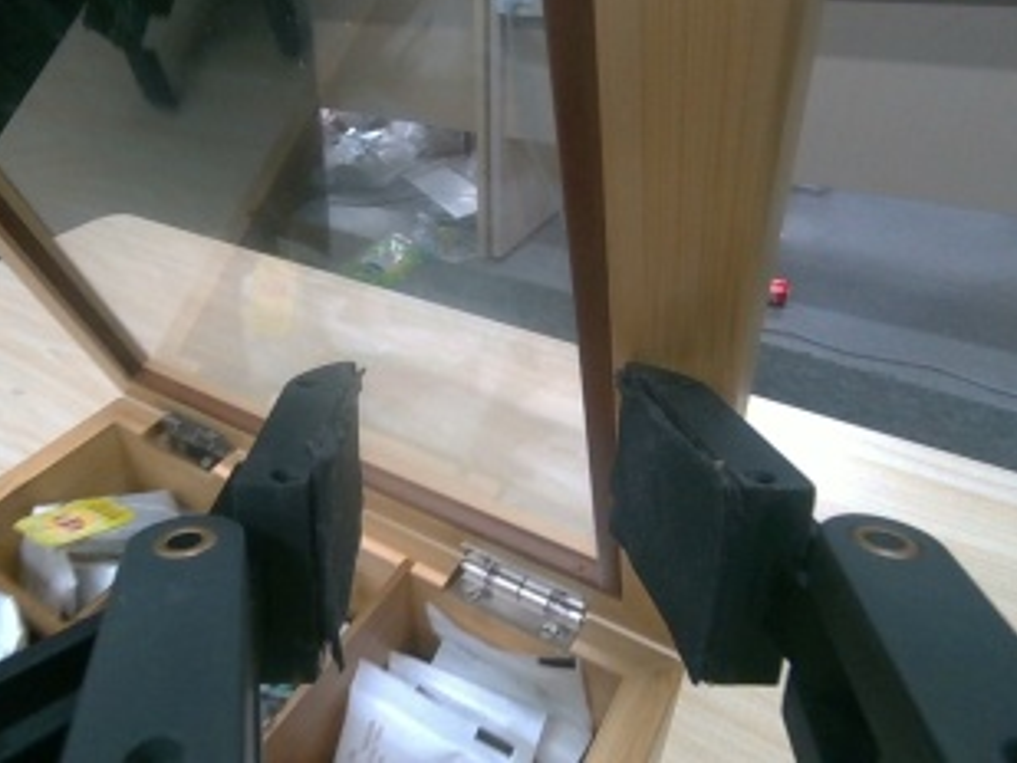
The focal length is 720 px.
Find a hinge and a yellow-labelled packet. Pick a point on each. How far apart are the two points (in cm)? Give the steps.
Hinge: pixel (488, 583), depth ~ 20.6 cm
Yellow-labelled packet: pixel (97, 514), depth ~ 24.8 cm
Gap in the image plane ~ 13.2 cm
Depth gap = 24.8 - 20.6 = 4.2 cm
Distance = sqrt(gap in the image plane**2 + depth gap**2) = sqrt(13.2**2 + 4.2**2) = 13.9 cm
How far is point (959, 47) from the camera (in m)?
1.14
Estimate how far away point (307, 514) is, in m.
0.07
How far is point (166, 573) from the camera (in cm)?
6.2
